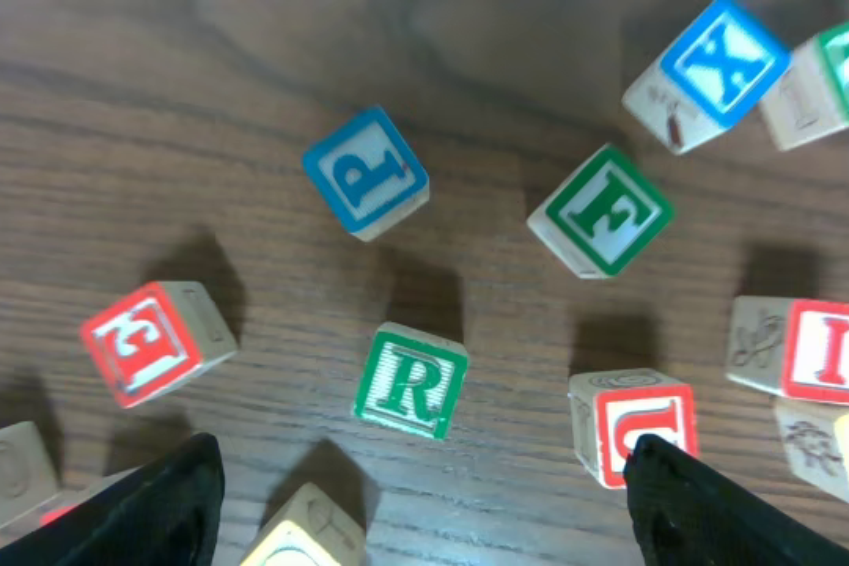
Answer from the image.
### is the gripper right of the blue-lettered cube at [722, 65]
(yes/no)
No

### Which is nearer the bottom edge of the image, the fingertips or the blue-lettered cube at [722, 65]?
The fingertips

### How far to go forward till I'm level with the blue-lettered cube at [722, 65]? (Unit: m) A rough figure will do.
0.10 m

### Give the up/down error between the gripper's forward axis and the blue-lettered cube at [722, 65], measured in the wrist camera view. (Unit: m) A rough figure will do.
Up 0.06 m

